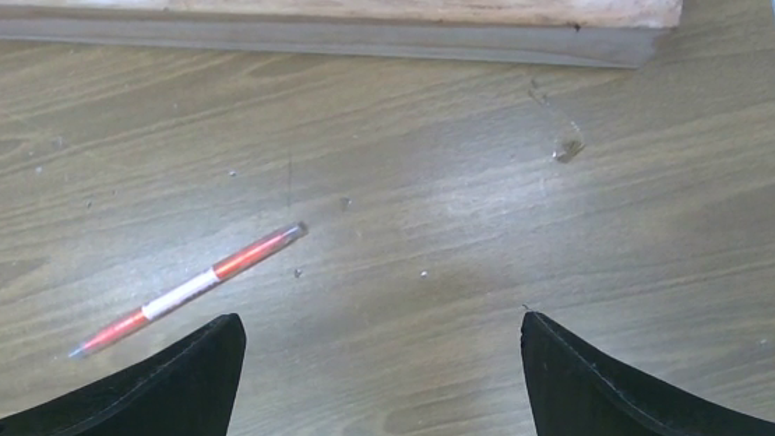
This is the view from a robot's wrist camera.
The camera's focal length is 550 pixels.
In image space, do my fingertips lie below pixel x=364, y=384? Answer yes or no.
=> no
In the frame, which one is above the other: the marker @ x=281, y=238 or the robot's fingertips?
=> the marker @ x=281, y=238
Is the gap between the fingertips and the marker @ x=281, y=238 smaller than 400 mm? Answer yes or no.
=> yes
